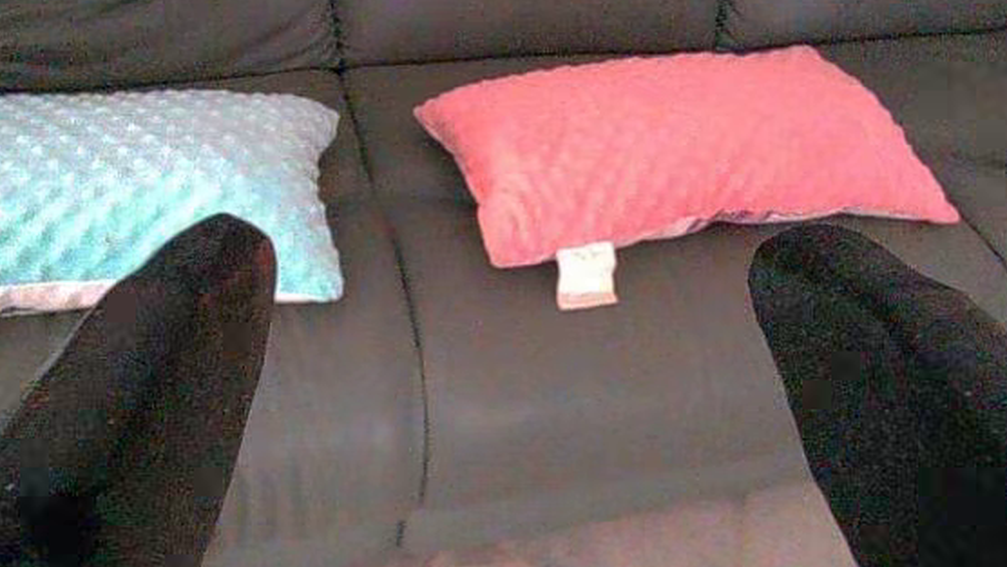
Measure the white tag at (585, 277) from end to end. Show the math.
True size ≈ 4.6 cm
Endpoints: (584, 248), (587, 307)
Size in pixels = √((587 − 584)² + (307 − 248)²) = 59 px
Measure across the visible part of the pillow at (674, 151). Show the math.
True size ≈ 39.8 cm
Endpoints: (465, 173), (901, 129)
Size in pixels = √((901 − 465)² + (173 − 129)²) = 438 px
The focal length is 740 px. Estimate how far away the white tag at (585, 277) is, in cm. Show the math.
Distance = focal length × true size ÷ size in pixels = 740 × 4.6 ÷ 59 = 57.7 cm
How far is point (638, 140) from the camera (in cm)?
60.3
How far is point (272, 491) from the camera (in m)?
0.51
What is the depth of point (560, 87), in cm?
67.2
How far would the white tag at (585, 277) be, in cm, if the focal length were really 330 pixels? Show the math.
Distance = focal length × true size ÷ size in pixels = 330 × 4.6 ÷ 59 = 25.7 cm
